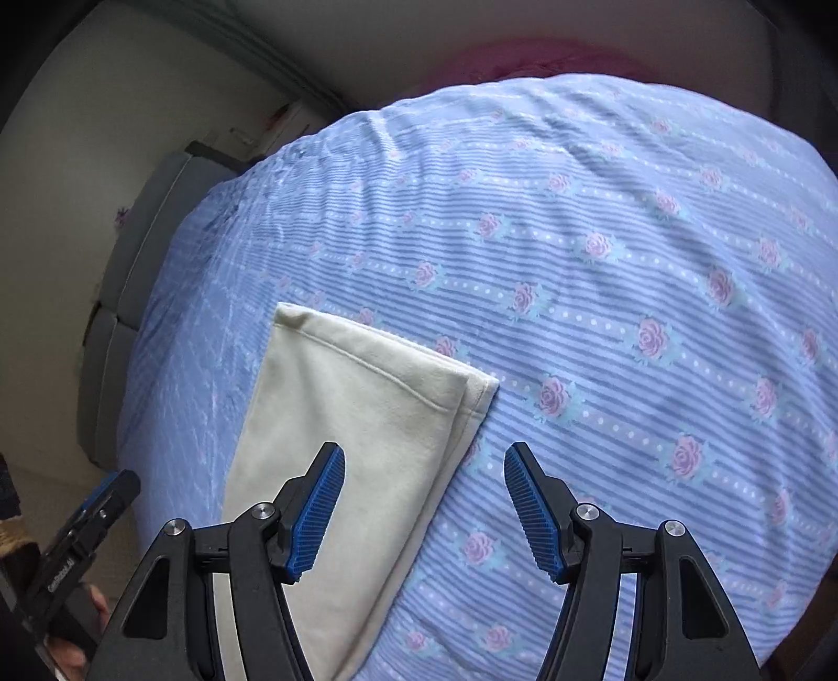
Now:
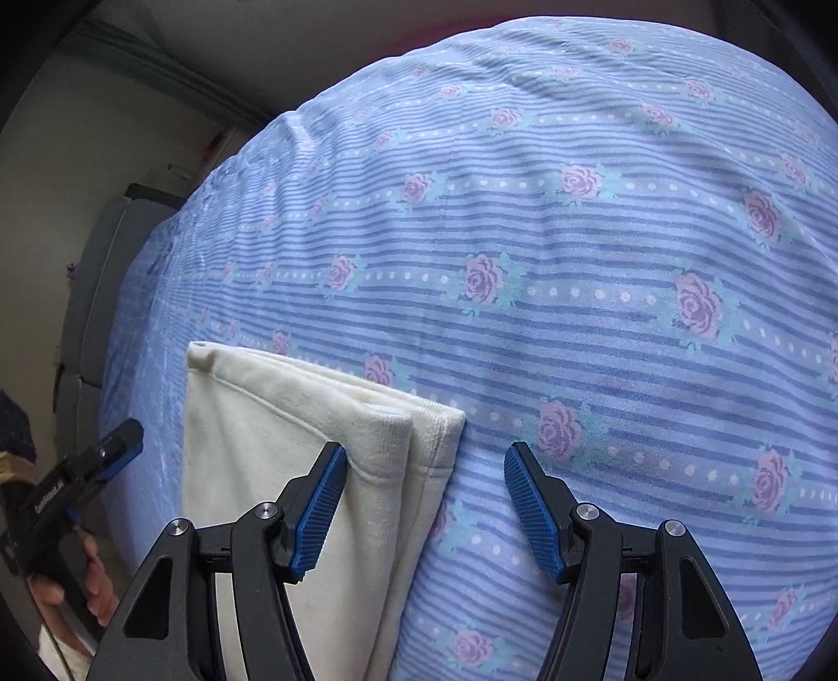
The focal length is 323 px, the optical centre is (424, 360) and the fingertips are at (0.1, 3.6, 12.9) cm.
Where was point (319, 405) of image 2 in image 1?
[401, 362]
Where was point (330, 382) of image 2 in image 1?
[411, 349]
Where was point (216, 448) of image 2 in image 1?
[291, 389]
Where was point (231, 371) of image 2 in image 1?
[322, 331]
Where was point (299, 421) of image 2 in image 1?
[381, 372]
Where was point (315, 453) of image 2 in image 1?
[391, 394]
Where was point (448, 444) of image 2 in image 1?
[486, 397]
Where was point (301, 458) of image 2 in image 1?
[379, 398]
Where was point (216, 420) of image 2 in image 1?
[296, 366]
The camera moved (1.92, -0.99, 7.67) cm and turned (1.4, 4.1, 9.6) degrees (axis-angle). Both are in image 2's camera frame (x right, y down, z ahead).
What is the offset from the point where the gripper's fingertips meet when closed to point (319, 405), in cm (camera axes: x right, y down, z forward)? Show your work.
Same point in image 1: (401, 362)
Lens distortion: too large to triangulate
Estimated depth ≈ 13.8 cm
Right of the camera ≈ -4.7 cm
Down from the camera ≈ 2.0 cm
From the fingertips = (right, down, depth) − fingertips = (-4.7, 2.0, 13.8) − (0.1, 3.6, 12.9) = (-4.8, -1.6, 0.9) cm
Is that point where the fingertips would close? maybe
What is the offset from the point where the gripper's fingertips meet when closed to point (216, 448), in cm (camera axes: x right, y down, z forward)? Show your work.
Same point in image 1: (291, 389)
Lens distortion: too large to triangulate
Estimated depth ≈ 19.7 cm
Right of the camera ≈ -15.4 cm
Down from the camera ≈ 6.5 cm
From the fingertips = (right, down, depth) − fingertips = (-15.4, 6.5, 19.7) − (0.1, 3.6, 12.9) = (-15.5, 2.9, 6.8) cm
Is that point where the fingertips would close? no
